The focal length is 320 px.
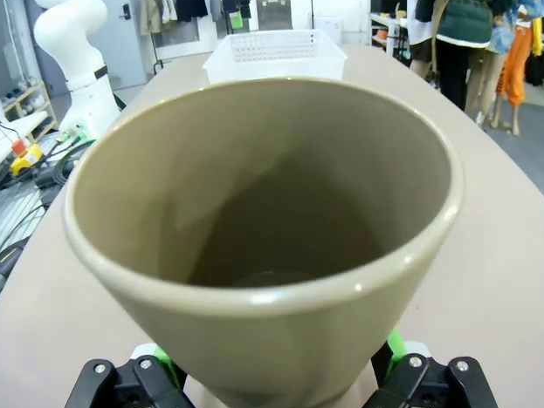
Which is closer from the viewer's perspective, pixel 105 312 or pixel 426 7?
pixel 105 312

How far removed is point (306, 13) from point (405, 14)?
4.486 ft

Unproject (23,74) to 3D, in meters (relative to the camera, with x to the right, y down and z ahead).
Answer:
(-2.627, -1.402, 2.396)

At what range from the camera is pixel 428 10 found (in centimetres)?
143.6

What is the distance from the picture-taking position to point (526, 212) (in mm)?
256

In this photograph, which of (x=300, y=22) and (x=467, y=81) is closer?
(x=467, y=81)

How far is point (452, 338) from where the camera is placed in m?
0.174

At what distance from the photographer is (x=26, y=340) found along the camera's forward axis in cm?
18.6

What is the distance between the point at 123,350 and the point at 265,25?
4006 millimetres

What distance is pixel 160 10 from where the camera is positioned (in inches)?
122.69

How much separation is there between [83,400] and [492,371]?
222mm

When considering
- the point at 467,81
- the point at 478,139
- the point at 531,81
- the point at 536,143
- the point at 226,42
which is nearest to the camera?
the point at 478,139

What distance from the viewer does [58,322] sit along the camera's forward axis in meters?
0.202

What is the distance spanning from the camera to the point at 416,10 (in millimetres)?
1559

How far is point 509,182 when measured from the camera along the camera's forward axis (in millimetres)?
294

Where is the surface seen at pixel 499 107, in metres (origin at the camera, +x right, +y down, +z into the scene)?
(1.917, -0.839, 2.099)

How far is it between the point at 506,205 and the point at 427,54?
194.5 centimetres

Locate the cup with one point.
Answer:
[258, 230]
